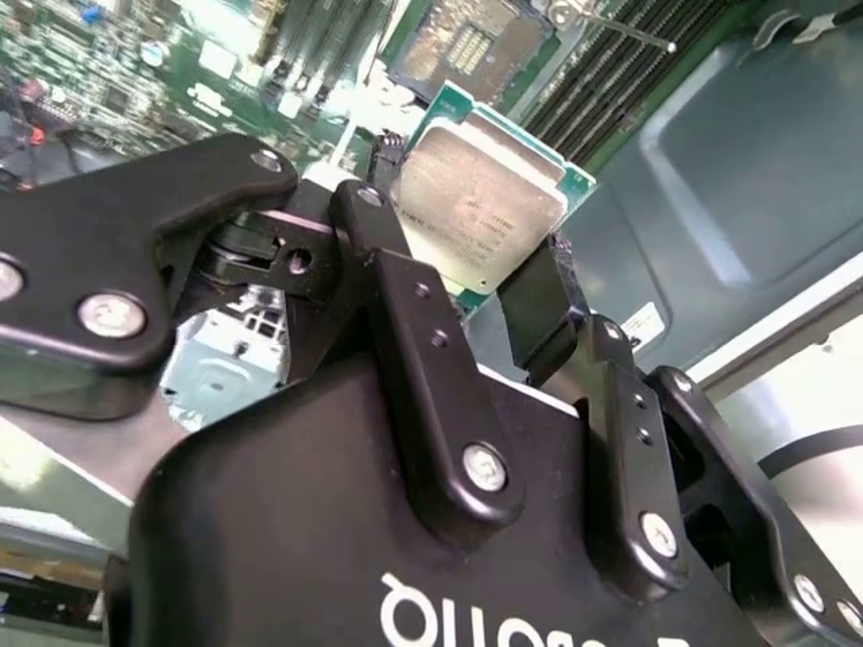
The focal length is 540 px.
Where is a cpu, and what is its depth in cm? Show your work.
Pixel: (479, 202)
Opposite edges: (405, 151), (539, 245)
Size in pixels = √((539 - 405)² + (245 - 151)²) = 164 px
Actual size ≈ 4.6 cm
Distance from the camera = focal length · actual size / size in pixels = 540 · 4.6 / 164 = 15.1 cm
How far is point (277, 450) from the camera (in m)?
0.06
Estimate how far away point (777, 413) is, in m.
0.33
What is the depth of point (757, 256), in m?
0.18
